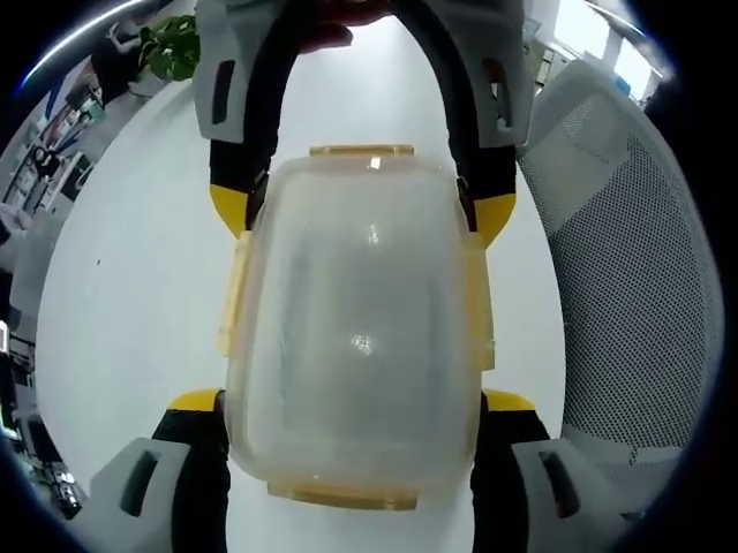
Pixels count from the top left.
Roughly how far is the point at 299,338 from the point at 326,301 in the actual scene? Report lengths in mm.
28mm
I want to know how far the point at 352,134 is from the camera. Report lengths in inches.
9.5in
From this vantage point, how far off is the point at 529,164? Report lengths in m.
0.231m
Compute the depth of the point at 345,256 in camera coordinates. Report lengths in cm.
15.4cm
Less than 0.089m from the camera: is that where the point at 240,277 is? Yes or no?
no
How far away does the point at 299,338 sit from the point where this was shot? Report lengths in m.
0.137m
